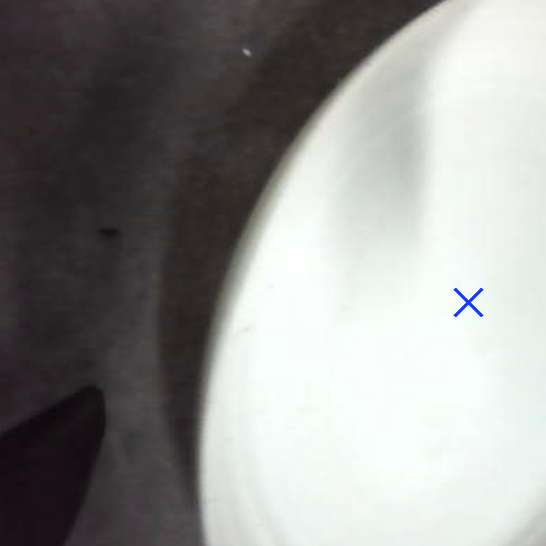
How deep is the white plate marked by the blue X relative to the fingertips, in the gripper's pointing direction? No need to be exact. 0.06 meters
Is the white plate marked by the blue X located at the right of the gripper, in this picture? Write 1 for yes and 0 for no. 1
